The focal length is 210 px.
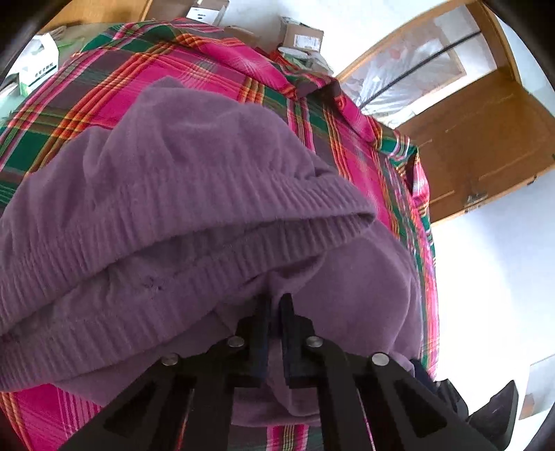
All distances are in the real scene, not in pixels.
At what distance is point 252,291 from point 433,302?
44.2cm

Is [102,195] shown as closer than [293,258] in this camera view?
Yes

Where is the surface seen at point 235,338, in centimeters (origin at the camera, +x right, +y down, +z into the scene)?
(-1.6, 3.9, 8.1)

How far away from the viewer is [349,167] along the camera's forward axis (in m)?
0.28

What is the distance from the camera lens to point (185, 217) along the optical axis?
0.08 meters

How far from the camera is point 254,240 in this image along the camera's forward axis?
0.11m

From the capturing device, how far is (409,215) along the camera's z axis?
393mm

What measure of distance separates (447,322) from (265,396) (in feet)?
4.91

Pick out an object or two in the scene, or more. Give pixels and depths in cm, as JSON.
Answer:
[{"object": "ribbed hem", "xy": [173, 222], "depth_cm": 7.5}]

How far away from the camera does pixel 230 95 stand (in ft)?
0.61

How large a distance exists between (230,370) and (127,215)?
0.07 metres

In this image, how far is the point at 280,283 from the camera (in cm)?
11.6

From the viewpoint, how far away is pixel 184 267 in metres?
0.09

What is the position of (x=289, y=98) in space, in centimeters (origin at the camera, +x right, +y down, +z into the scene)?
(2.1, -21.2, 25.9)

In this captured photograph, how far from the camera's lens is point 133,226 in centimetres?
7.3

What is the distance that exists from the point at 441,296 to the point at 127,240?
62.52 inches

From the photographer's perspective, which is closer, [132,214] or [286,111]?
[132,214]

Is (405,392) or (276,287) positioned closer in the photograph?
(405,392)
